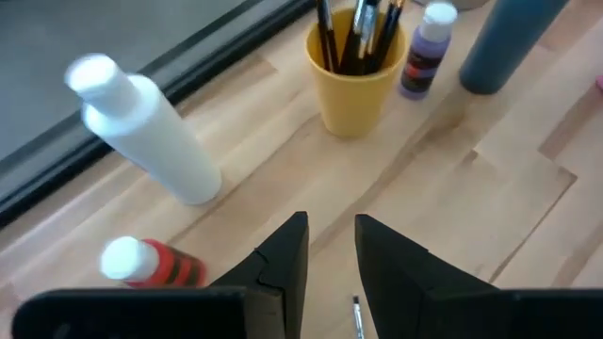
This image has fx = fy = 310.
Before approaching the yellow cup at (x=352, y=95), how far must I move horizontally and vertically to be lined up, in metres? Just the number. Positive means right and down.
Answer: +0.028, -0.030
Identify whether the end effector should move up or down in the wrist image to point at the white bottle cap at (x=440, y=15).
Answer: up
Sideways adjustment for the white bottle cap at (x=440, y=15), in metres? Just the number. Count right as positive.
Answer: +0.102
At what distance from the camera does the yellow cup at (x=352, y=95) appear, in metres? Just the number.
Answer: 0.244
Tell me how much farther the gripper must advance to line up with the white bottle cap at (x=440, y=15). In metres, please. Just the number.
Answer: 0.184
